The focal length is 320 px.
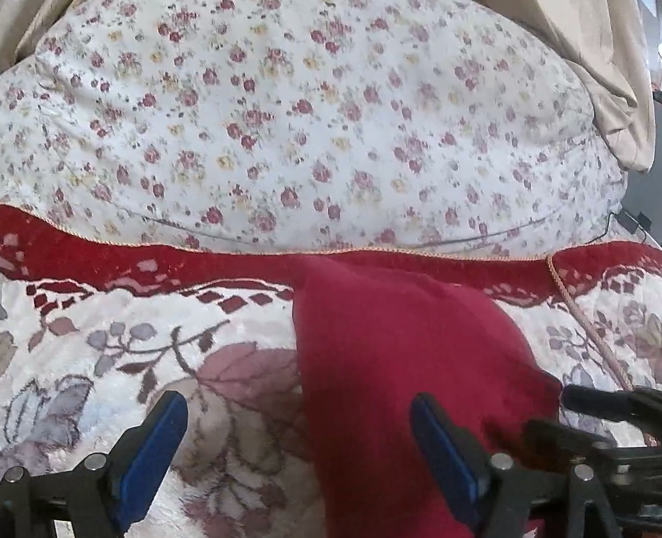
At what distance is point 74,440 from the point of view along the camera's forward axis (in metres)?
0.151

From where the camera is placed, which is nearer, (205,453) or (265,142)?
(205,453)

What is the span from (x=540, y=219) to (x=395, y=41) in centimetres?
44.0

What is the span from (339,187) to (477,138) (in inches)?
11.99

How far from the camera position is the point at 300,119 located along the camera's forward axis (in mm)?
440

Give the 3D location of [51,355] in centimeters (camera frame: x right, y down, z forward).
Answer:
(-26.3, 7.4, 20.8)

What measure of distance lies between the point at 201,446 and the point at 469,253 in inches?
19.76

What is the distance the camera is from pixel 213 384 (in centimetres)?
22.5

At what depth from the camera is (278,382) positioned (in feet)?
0.780

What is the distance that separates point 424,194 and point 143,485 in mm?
494

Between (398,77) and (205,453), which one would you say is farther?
(398,77)

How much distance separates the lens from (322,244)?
0.446 metres

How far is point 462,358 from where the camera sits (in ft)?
0.651

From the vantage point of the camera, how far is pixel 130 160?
1.330 feet

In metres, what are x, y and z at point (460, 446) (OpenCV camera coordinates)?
(0.039, 0.049, 0.076)

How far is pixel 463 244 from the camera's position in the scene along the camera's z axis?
519mm

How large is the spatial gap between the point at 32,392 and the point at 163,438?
0.767ft

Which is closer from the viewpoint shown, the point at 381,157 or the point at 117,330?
the point at 117,330

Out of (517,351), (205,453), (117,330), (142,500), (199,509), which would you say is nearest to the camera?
(142,500)

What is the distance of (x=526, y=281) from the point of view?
0.499m

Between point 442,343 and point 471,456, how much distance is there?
0.463 feet

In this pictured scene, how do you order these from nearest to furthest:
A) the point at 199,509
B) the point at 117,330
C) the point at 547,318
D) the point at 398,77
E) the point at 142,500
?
the point at 142,500
the point at 199,509
the point at 117,330
the point at 547,318
the point at 398,77

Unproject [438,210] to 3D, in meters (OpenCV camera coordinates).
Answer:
(0.173, -0.096, 0.492)
